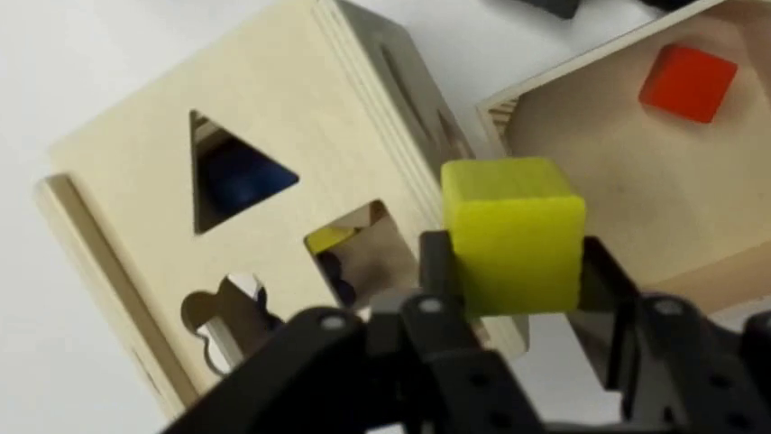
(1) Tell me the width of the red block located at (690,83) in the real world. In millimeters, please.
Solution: approximately 34 millimeters
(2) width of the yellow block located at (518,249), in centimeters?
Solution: approximately 3.1 centimeters
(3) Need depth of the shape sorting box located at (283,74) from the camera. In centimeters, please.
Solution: approximately 23.7 centimeters
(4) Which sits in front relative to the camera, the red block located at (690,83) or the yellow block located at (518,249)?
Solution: the yellow block
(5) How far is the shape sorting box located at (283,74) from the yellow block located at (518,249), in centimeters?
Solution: approximately 12.0 centimeters
